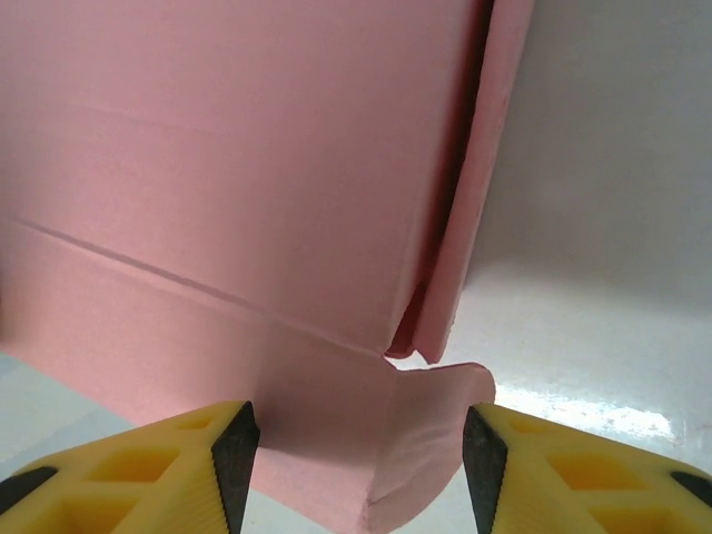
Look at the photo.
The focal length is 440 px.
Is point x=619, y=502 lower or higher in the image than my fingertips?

lower

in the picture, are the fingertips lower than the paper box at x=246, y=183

yes

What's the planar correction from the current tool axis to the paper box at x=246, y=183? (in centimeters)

2.4 cm to the left and 4.7 cm up

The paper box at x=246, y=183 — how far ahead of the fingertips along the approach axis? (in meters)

0.020 m

